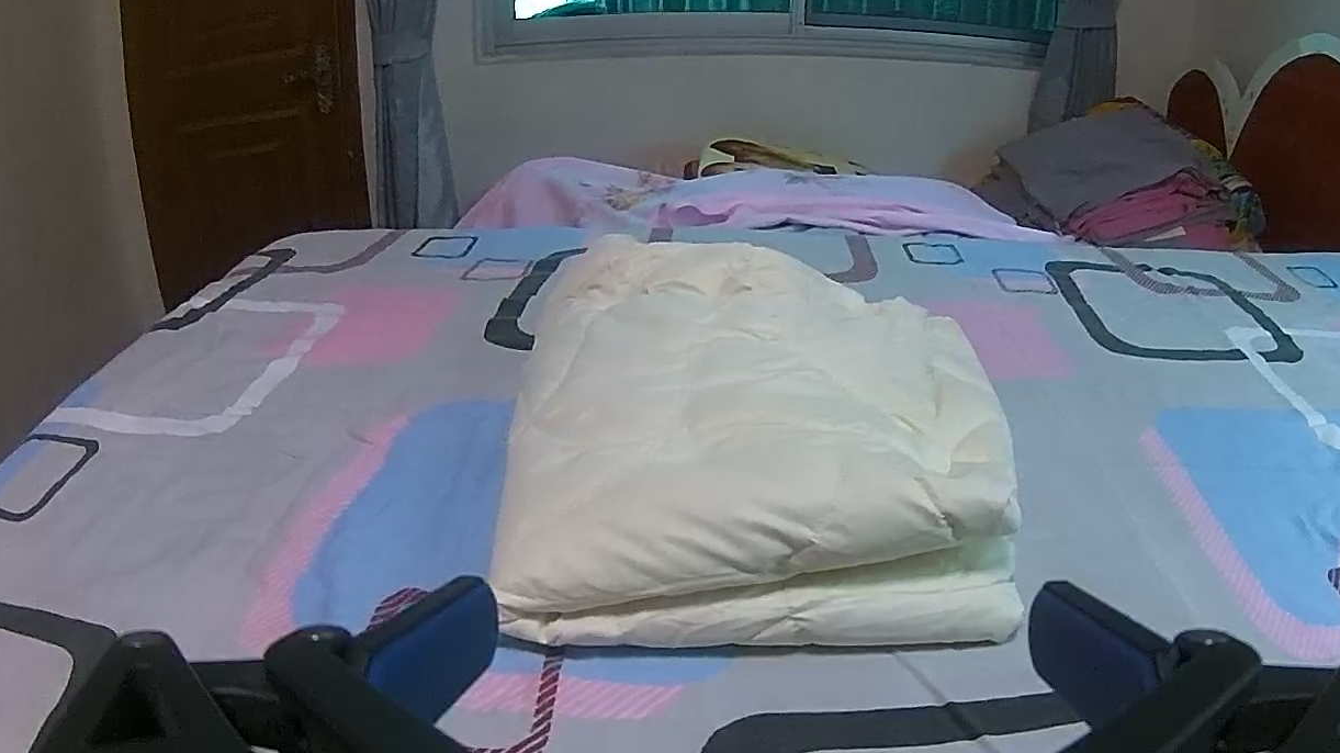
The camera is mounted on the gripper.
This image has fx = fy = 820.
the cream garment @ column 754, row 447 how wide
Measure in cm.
28.8 centimeters
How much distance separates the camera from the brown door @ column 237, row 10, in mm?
1718 millimeters
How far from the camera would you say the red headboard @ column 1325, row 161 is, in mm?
1486 millimeters
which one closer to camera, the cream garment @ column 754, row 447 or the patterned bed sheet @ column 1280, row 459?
The cream garment
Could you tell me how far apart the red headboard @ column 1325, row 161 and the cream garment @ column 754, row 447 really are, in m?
1.743 meters
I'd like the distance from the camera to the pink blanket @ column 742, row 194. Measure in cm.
110.9 centimeters
